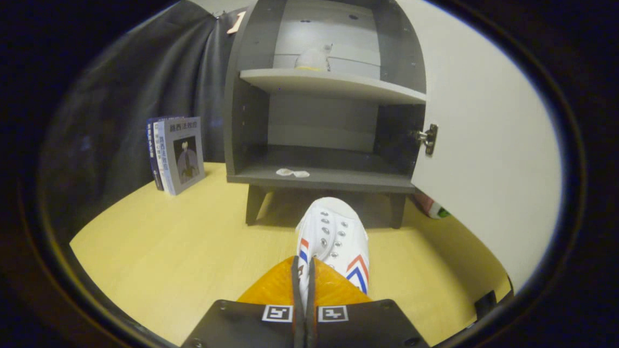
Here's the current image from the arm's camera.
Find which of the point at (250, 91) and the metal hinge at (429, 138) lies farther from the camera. point at (250, 91)
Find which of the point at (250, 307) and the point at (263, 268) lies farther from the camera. point at (263, 268)
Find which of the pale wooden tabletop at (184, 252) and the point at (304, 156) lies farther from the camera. point at (304, 156)
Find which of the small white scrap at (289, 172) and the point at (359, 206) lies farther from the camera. point at (359, 206)
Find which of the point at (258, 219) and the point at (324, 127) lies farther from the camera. point at (324, 127)
